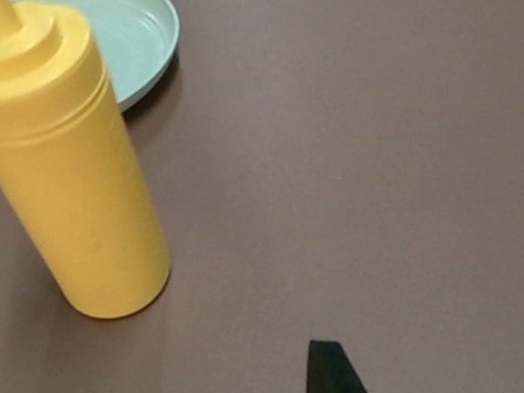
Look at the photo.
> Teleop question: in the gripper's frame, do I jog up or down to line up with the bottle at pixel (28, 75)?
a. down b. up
b. up
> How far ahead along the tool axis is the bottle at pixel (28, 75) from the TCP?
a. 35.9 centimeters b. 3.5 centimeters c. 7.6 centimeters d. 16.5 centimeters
c. 7.6 centimeters
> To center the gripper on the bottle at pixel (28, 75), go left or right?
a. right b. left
b. left
